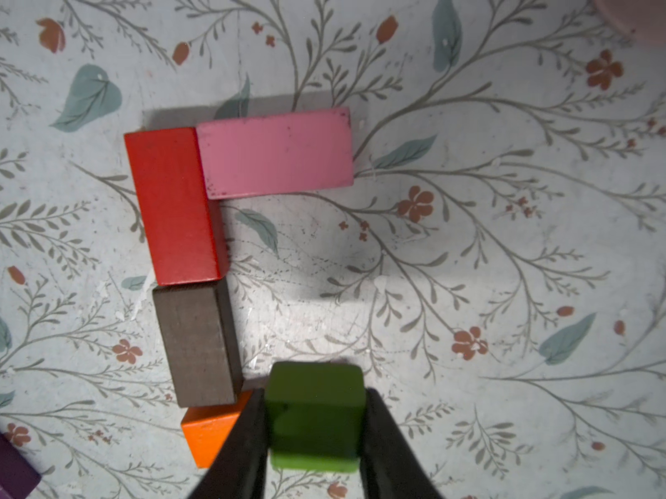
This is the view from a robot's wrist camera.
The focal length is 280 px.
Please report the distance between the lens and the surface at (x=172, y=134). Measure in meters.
I'd say 0.107 m.

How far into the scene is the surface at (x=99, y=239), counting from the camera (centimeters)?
Roughly 13.0 cm.

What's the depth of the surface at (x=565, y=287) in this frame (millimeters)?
It's about 150 mm away.

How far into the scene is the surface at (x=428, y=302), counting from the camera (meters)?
It's roughly 0.147 m from the lens.

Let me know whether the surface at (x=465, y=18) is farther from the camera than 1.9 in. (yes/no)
Yes

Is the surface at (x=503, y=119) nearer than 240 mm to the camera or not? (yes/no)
Yes

